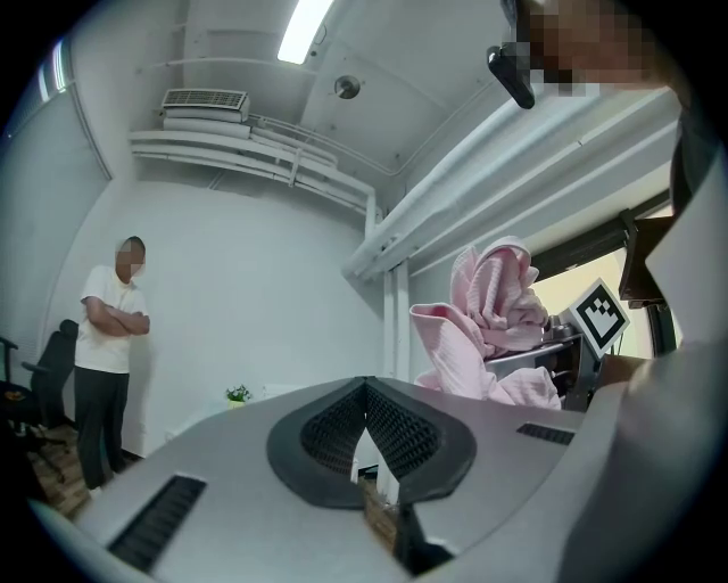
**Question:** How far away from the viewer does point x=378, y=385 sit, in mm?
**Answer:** About 96 millimeters.

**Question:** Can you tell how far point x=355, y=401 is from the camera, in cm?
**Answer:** 9.0 centimeters or so.

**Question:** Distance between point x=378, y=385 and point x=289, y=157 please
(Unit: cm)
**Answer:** approx 117.9 centimeters

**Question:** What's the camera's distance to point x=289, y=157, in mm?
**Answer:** 802 millimeters or so.

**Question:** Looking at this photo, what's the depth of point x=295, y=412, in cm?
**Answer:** Point x=295, y=412 sits about 6.2 centimeters away.

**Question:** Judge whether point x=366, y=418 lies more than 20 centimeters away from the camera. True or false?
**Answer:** False

